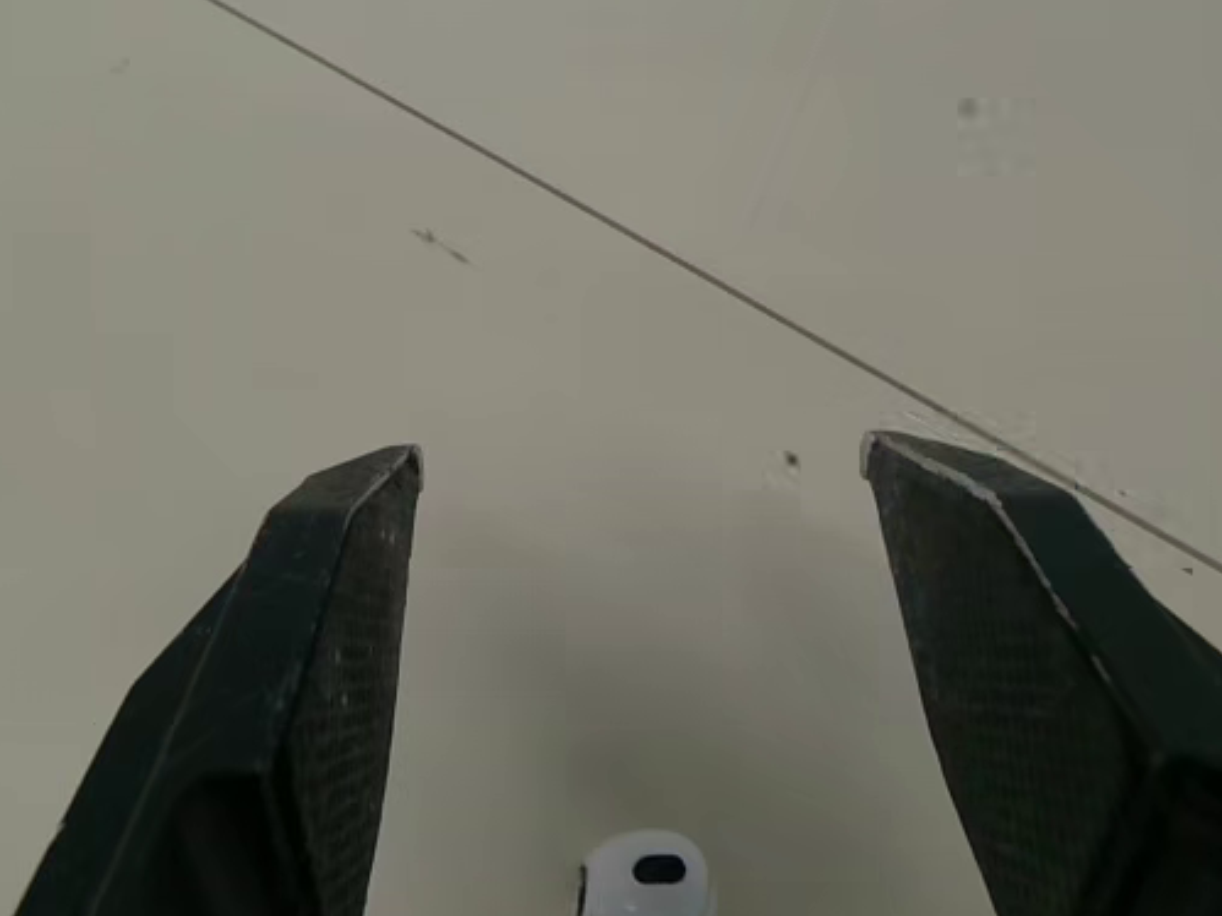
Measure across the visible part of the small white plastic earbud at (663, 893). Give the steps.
Physical size ≈ 1.5 cm
Opposite edges: (579, 893), (713, 893)
Size in pixels = 713 − 579 = 134 px
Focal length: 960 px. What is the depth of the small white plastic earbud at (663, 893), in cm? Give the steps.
Distance from the camera = focal length × physical size / size in pixels = 960 × 1.5 / 134 = 10.7 cm
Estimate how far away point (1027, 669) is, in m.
0.069
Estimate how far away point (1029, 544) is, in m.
0.070
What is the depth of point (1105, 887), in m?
0.062
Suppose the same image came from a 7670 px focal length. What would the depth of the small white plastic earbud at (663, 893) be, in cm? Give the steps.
Distance from the camera = focal length × physical size / size in pixels = 7670 × 1.5 / 134 = 85.9 cm
